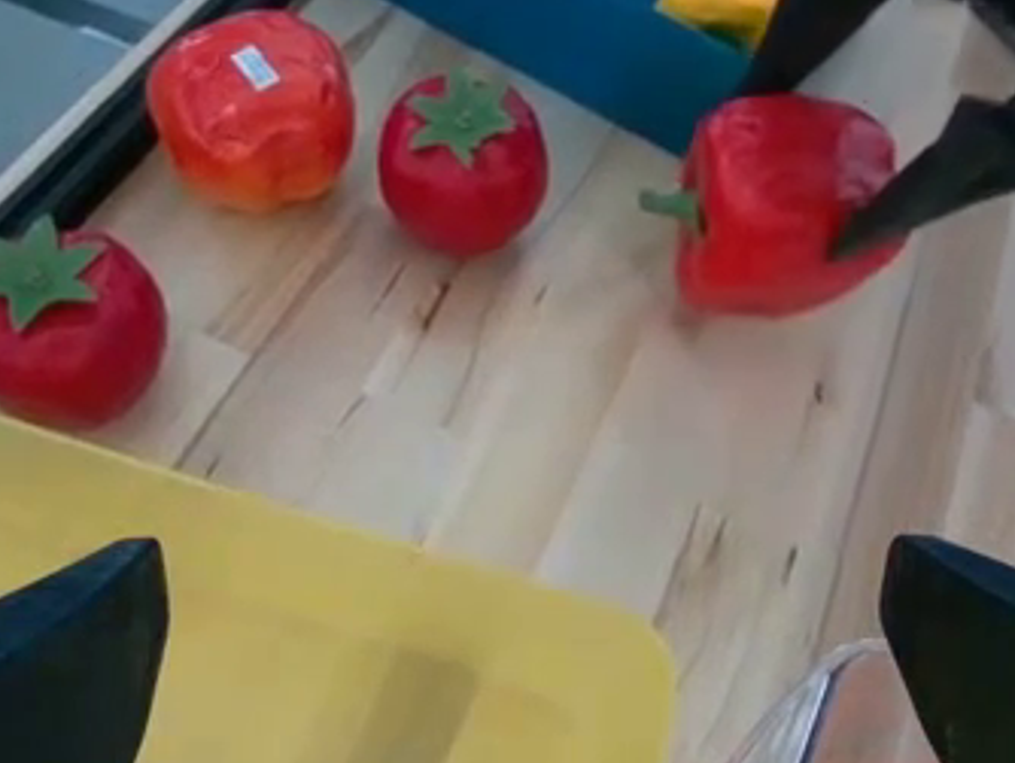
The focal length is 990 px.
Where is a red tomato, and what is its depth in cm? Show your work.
Position in the image: (463, 147)
Opposite edges: (461, 74), (461, 256)
Size in the image = 256 - 74 = 182 px
Physical size ≈ 6.8 cm
Depth = focal length * physical size / size in the image = 990 * 6.8 / 182 = 37.0 cm
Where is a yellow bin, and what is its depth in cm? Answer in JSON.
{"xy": [408, 743], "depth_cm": 30.9}
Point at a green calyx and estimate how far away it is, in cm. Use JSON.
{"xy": [31, 269], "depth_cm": 31.3}
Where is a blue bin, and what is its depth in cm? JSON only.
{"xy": [557, 13], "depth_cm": 42.8}
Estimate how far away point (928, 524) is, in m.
0.365
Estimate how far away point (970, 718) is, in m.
0.092
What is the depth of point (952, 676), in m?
0.094
